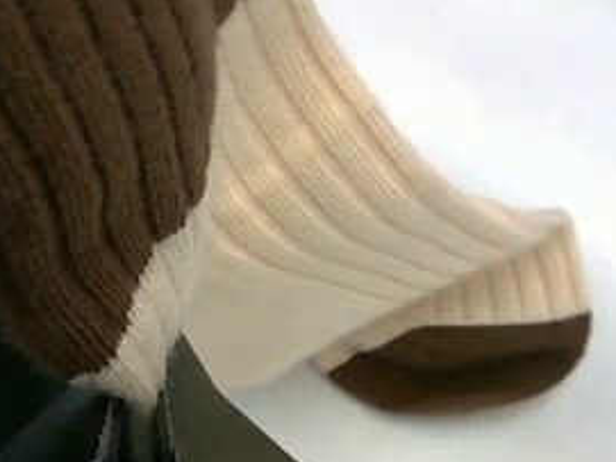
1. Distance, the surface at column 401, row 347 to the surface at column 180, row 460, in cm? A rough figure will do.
They're about 15cm apart.
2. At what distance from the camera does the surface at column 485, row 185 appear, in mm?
Estimated at 280mm.
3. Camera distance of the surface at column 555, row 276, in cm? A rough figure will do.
Depth: 23cm.
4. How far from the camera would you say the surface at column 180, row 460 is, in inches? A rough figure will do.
That's 3in.
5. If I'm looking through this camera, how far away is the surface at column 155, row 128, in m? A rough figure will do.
About 0.10m from the camera.
